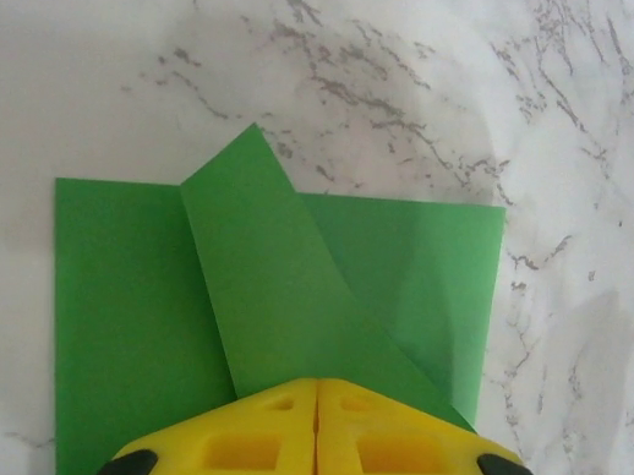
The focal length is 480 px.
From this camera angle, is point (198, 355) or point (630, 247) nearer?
point (198, 355)

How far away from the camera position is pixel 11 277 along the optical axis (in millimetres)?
61

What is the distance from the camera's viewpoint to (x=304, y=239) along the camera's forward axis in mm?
81

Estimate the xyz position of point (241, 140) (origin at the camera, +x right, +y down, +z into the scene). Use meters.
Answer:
(-0.012, -0.015, 0.075)

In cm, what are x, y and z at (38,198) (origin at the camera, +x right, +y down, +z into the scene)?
(-3.6, -0.5, 6.2)

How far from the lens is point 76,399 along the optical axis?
6.7 cm

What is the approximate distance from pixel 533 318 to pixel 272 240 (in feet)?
0.30

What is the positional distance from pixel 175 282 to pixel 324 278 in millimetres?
26

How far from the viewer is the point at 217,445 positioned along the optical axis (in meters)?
0.07

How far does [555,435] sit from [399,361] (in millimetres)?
93

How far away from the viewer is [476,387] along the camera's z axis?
4.83 inches

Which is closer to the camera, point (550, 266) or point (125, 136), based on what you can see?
point (125, 136)

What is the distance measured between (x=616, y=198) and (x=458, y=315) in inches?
3.10

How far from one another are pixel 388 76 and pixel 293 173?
0.092 feet

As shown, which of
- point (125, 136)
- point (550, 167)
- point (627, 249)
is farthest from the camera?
point (627, 249)

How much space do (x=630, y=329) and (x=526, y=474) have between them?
0.475 feet

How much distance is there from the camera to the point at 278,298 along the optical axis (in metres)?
0.08

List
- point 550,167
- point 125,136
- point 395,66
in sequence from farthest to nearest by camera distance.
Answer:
1. point 550,167
2. point 395,66
3. point 125,136

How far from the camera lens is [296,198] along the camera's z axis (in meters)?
0.08

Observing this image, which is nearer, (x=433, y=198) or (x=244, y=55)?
(x=244, y=55)

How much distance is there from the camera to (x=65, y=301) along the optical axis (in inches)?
2.54

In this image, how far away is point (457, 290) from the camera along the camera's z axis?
4.38 inches

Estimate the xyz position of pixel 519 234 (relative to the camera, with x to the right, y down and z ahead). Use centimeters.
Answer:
(5.2, -0.1, 12.4)
